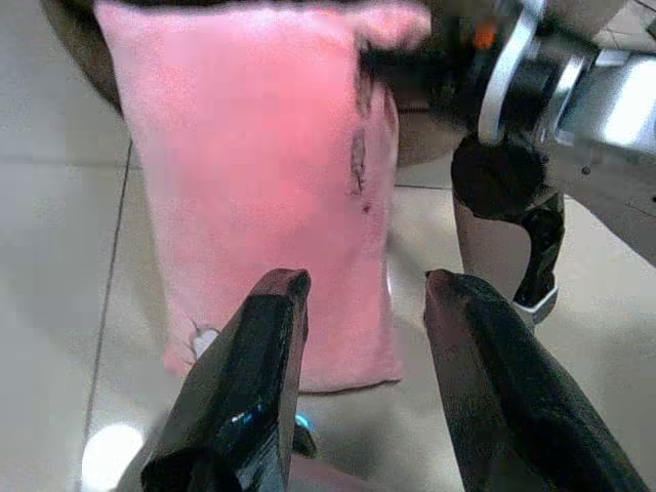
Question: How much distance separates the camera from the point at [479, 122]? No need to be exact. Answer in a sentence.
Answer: The distance from the camera to the point at [479, 122] is 27 cm.

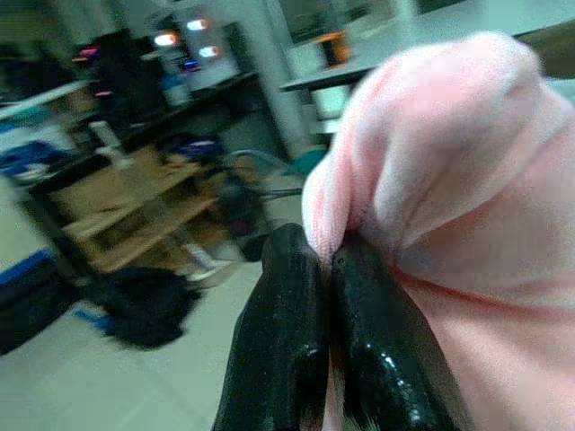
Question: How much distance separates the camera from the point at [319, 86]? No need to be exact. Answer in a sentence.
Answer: The distance from the camera to the point at [319, 86] is 97 cm.

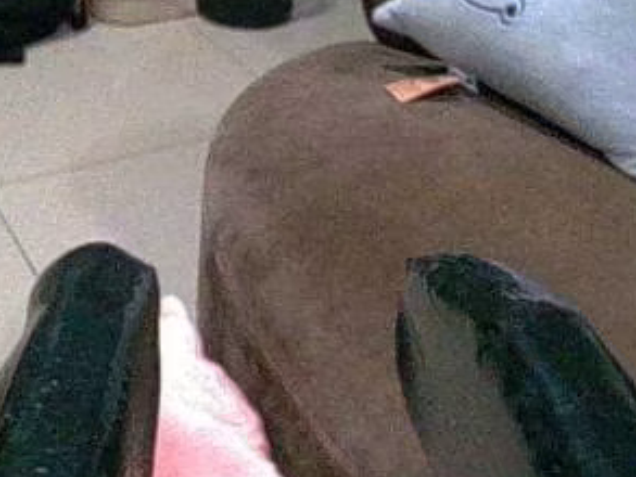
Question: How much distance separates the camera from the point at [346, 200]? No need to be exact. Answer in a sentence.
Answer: The distance from the camera to the point at [346, 200] is 58 cm.

